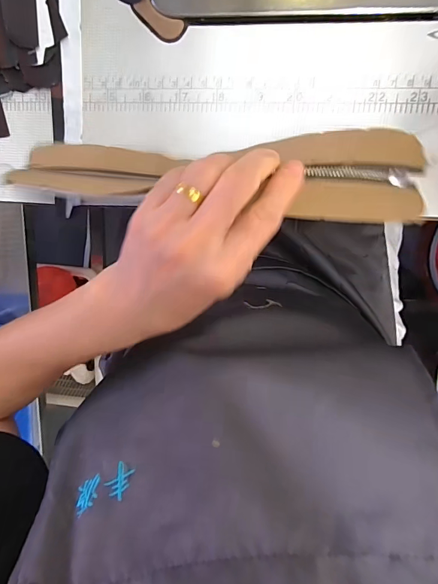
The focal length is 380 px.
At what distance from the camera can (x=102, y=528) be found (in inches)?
7.62

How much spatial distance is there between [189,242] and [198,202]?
0.020 metres

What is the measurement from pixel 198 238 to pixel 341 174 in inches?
4.01

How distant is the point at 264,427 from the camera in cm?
20.9

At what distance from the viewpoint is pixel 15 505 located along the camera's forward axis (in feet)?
0.720

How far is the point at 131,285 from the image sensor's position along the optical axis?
204 mm

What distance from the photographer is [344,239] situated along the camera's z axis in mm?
439

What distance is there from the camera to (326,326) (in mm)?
307

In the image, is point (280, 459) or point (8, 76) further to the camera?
point (8, 76)

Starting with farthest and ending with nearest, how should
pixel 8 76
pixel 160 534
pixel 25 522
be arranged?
pixel 8 76, pixel 25 522, pixel 160 534

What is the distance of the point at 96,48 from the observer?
0.237 metres

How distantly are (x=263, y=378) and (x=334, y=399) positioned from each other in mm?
38

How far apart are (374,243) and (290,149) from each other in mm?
259

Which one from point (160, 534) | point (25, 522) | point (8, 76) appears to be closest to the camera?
point (160, 534)

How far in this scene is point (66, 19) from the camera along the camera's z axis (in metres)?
0.228

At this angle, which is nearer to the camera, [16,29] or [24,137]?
[16,29]

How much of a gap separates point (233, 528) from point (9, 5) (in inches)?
12.79

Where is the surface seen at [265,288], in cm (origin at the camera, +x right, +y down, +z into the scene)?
(4.2, -0.5, 36.4)

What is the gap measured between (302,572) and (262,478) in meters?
0.037

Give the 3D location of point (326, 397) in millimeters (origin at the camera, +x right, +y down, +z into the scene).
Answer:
(57, 56, 220)

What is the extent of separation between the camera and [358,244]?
440mm

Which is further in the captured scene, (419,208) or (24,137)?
(24,137)

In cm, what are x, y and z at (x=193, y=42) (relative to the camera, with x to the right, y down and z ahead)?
(-1.8, -16.8, 23.8)
